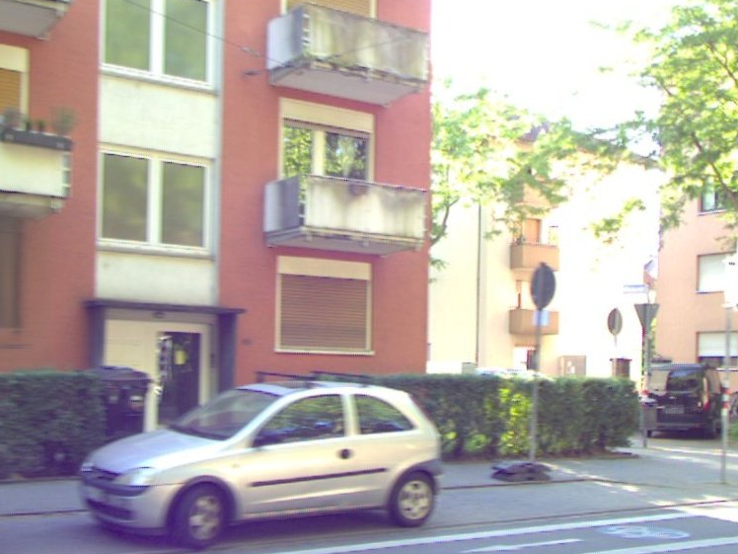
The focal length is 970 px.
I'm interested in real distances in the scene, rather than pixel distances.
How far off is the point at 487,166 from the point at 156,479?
37535 mm

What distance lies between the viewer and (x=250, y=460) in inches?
349

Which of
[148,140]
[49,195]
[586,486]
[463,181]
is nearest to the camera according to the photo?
[586,486]

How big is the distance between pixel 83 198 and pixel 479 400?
736 cm

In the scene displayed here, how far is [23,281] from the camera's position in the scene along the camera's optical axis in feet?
47.8

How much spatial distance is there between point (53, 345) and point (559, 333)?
3496cm

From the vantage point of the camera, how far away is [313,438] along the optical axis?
9.30m

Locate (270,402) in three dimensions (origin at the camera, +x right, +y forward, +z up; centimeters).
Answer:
(-94, 912, -114)

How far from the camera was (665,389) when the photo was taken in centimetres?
2815

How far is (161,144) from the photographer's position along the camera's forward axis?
1641 centimetres

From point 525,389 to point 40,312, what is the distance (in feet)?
26.6

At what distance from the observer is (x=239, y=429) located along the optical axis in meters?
8.88

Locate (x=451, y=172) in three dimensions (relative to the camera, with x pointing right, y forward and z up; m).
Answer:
(3.17, 39.40, 3.94)

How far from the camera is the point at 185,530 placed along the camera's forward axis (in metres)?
8.39

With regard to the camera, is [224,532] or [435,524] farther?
[435,524]

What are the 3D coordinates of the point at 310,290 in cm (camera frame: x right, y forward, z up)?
(-110, 1779, -25)

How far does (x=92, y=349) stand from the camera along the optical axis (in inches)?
583

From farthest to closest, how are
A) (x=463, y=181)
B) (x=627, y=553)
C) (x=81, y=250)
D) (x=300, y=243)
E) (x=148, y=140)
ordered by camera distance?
1. (x=463, y=181)
2. (x=300, y=243)
3. (x=148, y=140)
4. (x=81, y=250)
5. (x=627, y=553)

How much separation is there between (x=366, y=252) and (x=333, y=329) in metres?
1.57

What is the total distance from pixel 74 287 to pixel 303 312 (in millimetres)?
4328

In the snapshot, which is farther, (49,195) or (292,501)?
(49,195)

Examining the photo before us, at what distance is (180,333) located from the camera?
1745 cm

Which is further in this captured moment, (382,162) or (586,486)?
(382,162)
